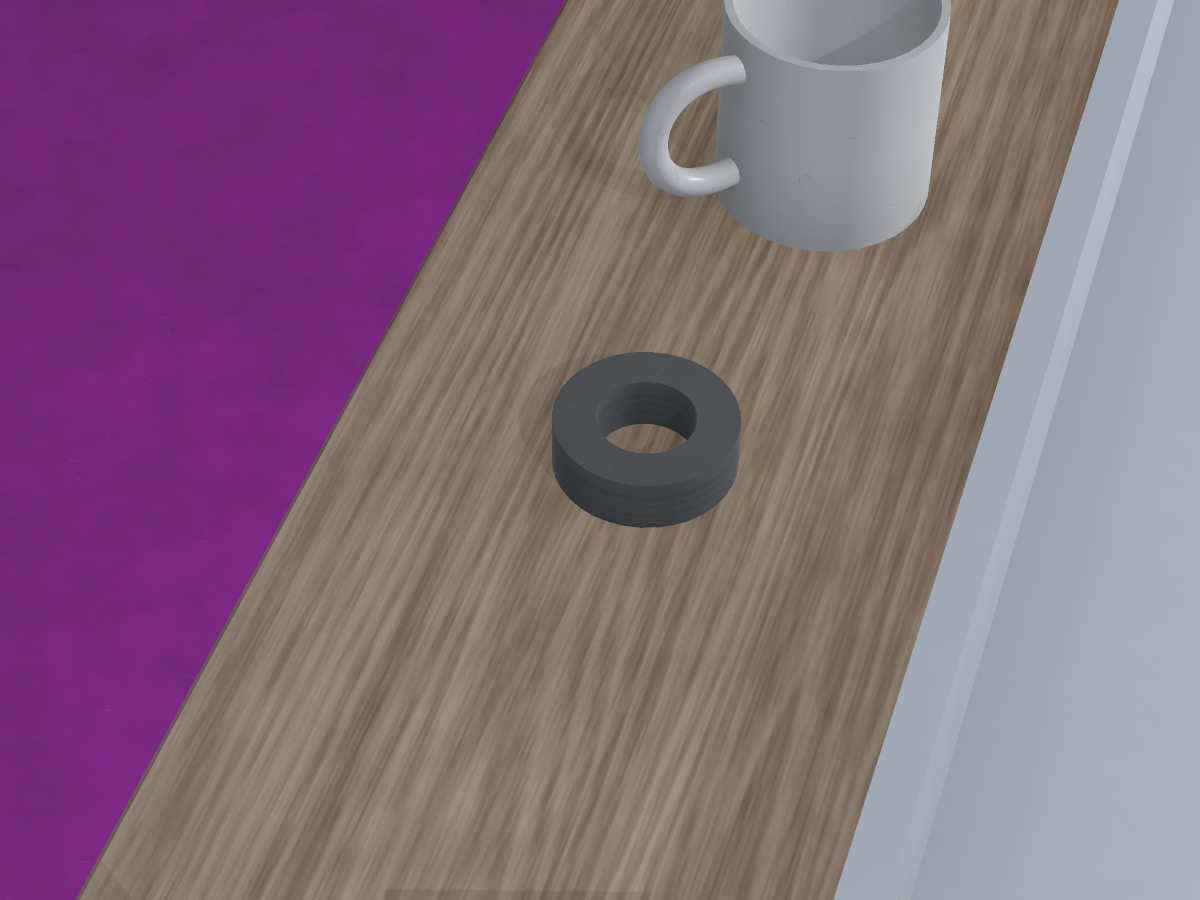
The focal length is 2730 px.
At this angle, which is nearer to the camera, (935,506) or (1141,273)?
(935,506)

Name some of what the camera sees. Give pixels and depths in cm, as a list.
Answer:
- mug (813,120): 90.4 cm

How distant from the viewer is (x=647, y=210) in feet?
3.144

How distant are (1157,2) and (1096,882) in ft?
1.060

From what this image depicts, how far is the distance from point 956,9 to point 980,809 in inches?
15.03

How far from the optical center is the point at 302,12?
7.798 ft

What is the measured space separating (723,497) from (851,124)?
0.138m

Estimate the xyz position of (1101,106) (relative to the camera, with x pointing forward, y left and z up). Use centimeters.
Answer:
(88.2, -16.2, 11.1)

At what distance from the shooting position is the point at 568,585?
835 millimetres

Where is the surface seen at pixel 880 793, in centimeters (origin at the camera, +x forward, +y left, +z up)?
(68.8, -7.1, -8.7)

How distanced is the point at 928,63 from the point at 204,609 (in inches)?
42.99

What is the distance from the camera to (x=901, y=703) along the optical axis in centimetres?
70.8

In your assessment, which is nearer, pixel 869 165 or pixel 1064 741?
pixel 1064 741

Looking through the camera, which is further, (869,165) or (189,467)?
(189,467)

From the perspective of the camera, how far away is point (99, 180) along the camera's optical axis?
221.6 centimetres

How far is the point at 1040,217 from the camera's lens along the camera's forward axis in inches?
37.71

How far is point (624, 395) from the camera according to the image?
2.864 feet

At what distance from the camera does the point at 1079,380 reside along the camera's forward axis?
89.6 cm
